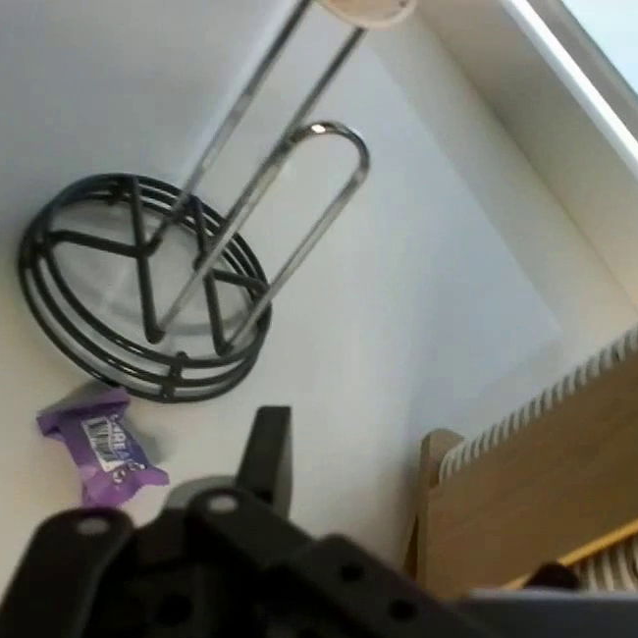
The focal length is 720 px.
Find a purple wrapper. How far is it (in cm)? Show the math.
Location: (83, 423)
Opposite edges: (77, 397), (126, 499)
Size in the image = sqrt((126 - 77)^2 + (499 - 397)^2) = 113 px
Physical size: about 6.5 cm
Distance from the camera = focal length * physical size / size in the image = 720 * 6.5 / 113 = 41.4 cm
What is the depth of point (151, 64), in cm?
64.0
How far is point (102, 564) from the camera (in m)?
0.099
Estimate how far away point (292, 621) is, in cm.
9.3
